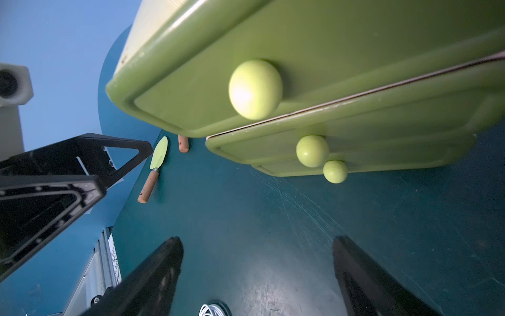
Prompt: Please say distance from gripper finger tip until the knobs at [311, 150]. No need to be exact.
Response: About 7 cm.

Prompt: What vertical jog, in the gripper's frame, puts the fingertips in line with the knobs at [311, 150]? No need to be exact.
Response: 3 cm up.

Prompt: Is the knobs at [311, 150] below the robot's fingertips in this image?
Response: No.

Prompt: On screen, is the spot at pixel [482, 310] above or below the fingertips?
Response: Below.

